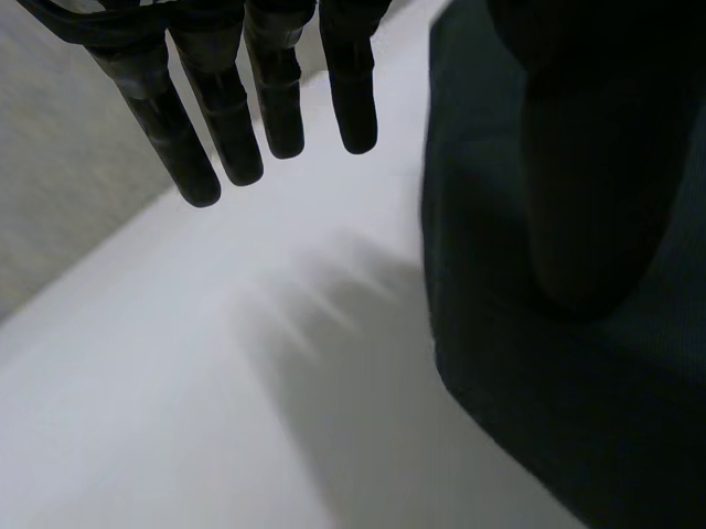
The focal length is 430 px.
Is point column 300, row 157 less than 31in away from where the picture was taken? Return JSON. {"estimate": true}
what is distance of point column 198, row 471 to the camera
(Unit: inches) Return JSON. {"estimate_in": 7.7}
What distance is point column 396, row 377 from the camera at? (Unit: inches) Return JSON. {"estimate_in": 7.1}
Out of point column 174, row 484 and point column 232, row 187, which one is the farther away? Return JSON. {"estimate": "point column 232, row 187"}
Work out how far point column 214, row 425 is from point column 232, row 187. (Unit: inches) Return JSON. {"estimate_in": 11.8}
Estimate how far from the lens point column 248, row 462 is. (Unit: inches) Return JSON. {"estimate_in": 7.3}
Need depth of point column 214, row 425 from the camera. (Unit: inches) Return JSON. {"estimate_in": 8.3}
